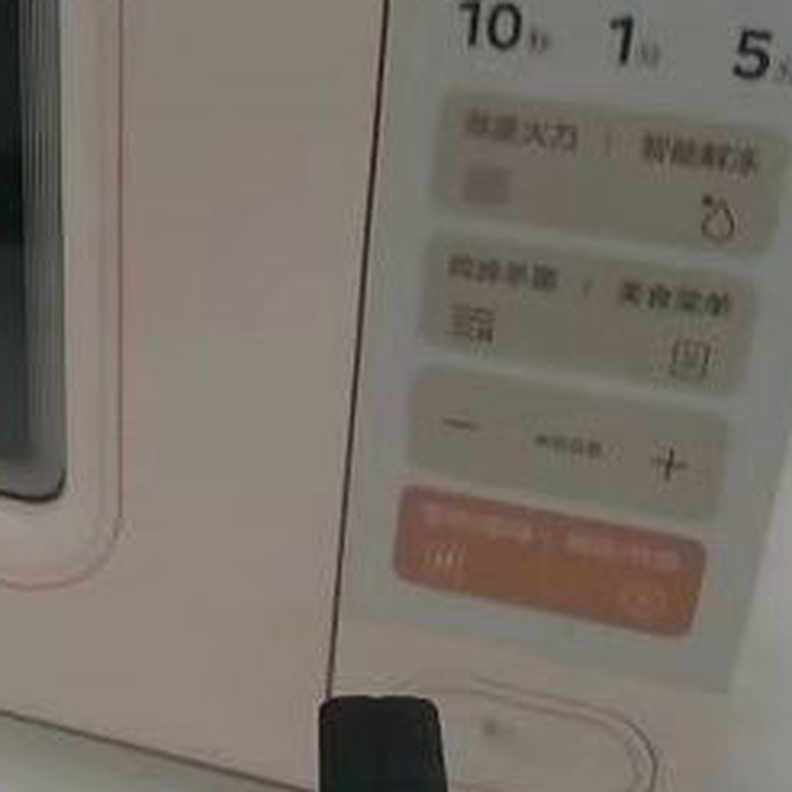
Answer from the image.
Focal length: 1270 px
[request] Work out how far the button at x=513, y=433 is from the camera's viewpoint. I need it in centimeters.
[reply] 24.0
[request] Estimate the physical length of the button at x=513, y=433 from the picture. I need it in centimeters.
[reply] 5.8
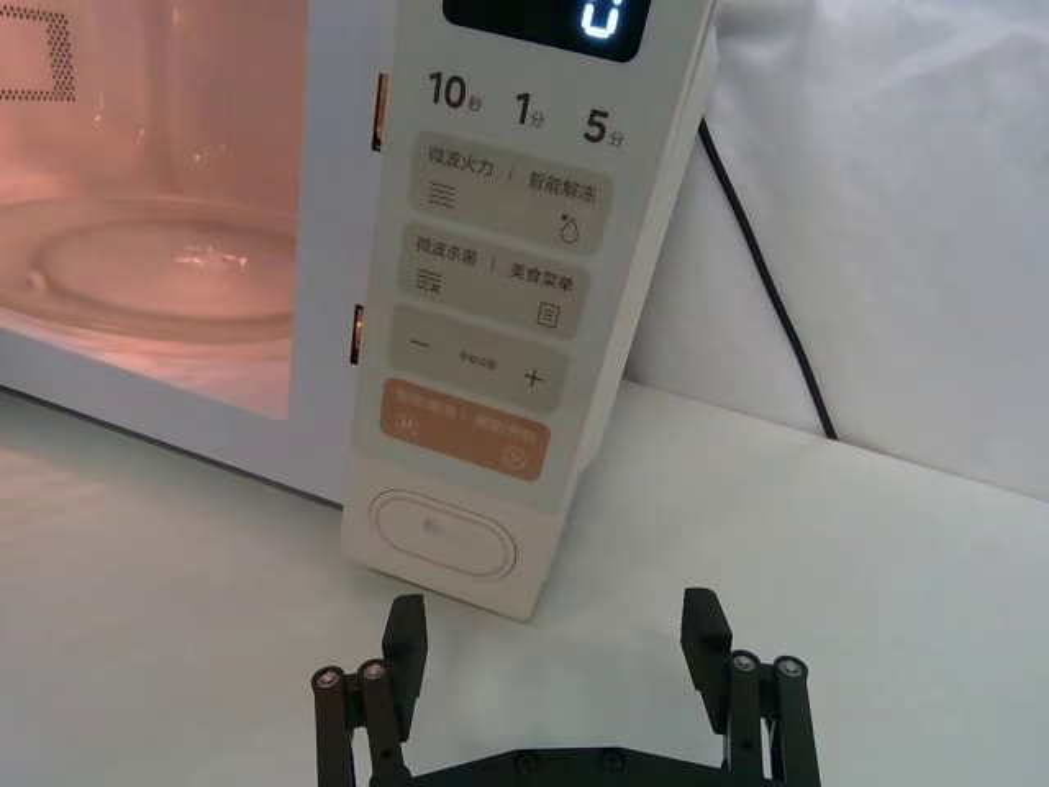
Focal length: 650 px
[request] Work out how far the button at x=443, y=533 is from the camera's viewpoint. I need it in centimeters.
[reply] 24.0
